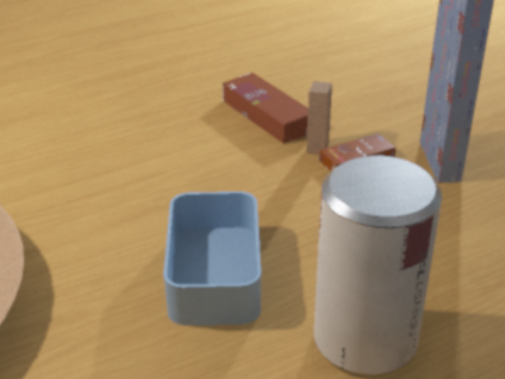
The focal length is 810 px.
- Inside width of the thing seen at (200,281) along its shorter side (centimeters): 5.9 centimeters
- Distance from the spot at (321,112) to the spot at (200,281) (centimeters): 19.3 centimeters
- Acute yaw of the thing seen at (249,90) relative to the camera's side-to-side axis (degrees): 55°
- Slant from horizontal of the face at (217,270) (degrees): 0°
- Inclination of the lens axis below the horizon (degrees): 35°
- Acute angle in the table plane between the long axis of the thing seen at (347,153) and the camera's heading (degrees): 64°
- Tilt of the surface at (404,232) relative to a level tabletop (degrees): 89°
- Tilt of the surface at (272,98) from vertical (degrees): 90°
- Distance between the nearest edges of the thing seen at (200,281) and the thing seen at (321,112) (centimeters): 11.7 centimeters
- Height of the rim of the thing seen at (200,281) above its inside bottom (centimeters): 3.2 centimeters
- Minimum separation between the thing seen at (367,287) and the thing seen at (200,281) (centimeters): 3.9 centimeters
